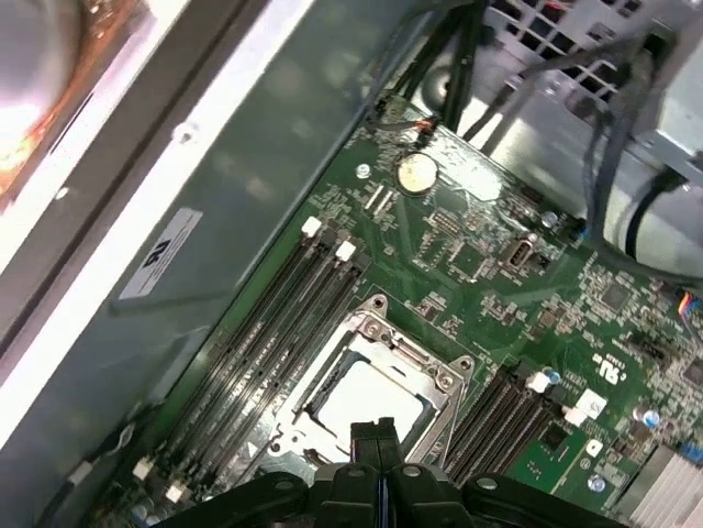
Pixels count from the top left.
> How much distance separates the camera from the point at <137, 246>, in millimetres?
approximately 81 millimetres
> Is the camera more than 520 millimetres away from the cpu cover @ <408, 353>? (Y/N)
N
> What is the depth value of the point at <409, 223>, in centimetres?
approximately 22.9 centimetres
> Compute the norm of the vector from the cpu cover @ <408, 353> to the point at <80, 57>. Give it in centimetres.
approximately 24.5 centimetres
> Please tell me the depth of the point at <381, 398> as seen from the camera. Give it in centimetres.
approximately 22.1 centimetres
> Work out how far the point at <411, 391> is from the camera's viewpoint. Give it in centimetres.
approximately 22.2 centimetres
